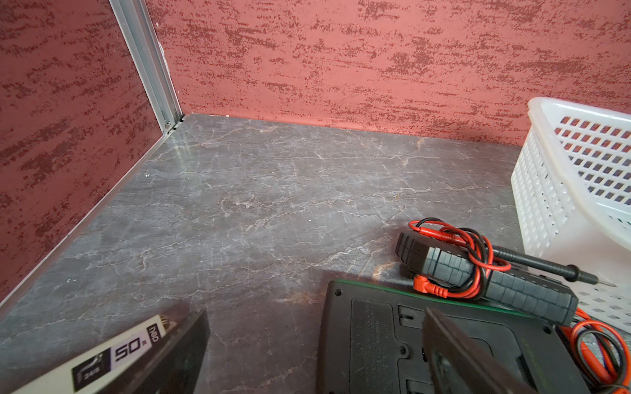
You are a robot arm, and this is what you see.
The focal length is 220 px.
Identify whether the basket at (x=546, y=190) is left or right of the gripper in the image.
I'm going with right.
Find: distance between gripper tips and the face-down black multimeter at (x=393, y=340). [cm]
It's 9.1 cm.
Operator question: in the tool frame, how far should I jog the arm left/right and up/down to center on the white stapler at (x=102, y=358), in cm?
The alignment correction needed for the white stapler at (x=102, y=358) in the tool frame is 12.1 cm to the left and 4.7 cm down.
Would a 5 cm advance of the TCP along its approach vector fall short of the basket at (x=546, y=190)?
yep
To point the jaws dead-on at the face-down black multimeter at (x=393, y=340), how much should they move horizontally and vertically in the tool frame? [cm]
It's 5.5 cm to the right and 6.5 cm down in the gripper's frame.
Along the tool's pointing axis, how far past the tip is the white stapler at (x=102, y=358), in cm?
Around 1.1 cm to go.
